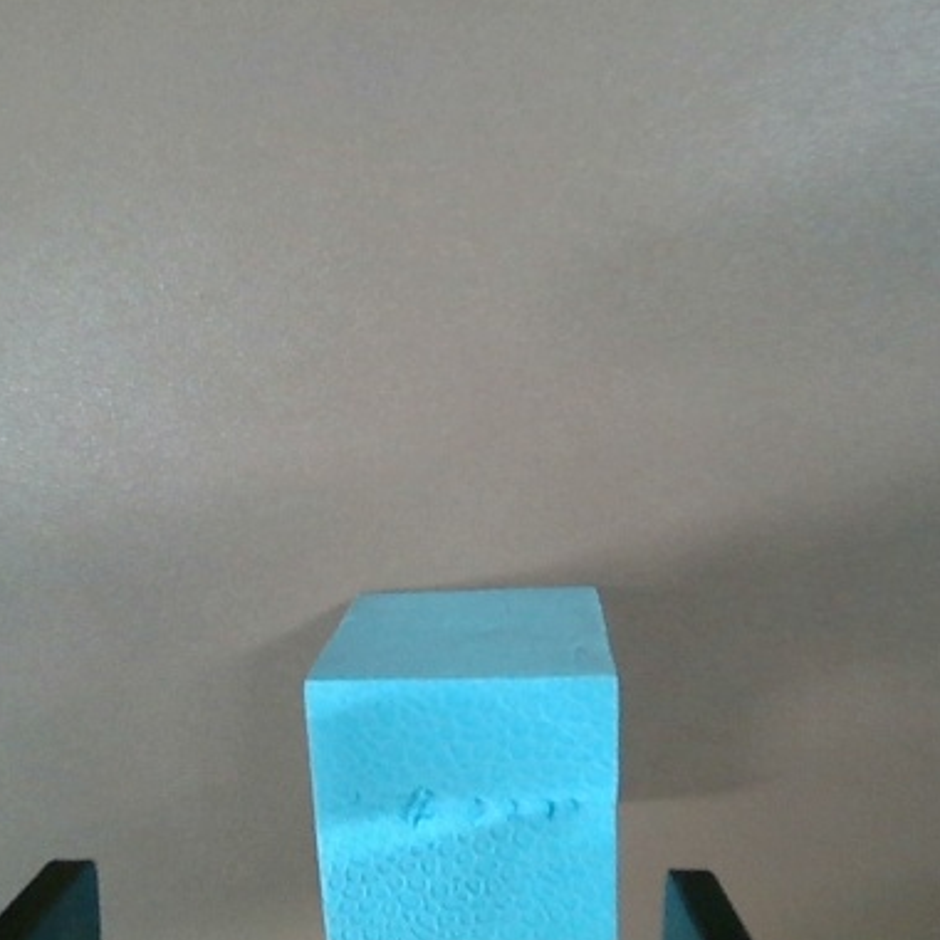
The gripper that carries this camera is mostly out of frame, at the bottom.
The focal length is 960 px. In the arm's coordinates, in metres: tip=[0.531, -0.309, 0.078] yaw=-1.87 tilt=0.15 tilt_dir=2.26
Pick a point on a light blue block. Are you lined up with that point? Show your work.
Light blue block: at (463, 765)
Spot straight below the gripper: (401, 842)
Offset right in the image ≈ 0.013 m
Offset up in the image ≈ 0.016 m
Image right, in the arm's axes = (cos(yaw), sin(yaw)) = (cos(-1.87), sin(-1.87)) = (-0.295, -0.956)
Image up, in the arm's axes = (-sin(yaw), cos(yaw)) = (0.956, -0.295)
Move = offset right × image right + offset up × image up = 0.013 × (-0.295, -0.956) + 0.016 × (0.956, -0.295) = (0.011, -0.017) m
Goal = tip + move = (0.531, -0.309) + (0.011, -0.017) = (0.542, -0.326) m
Distance to move = √(0.011² + (-0.017)²) = 0.02025 m
Lined up (within 0.02 m)? 0.02025 ≥ 0.02, so no
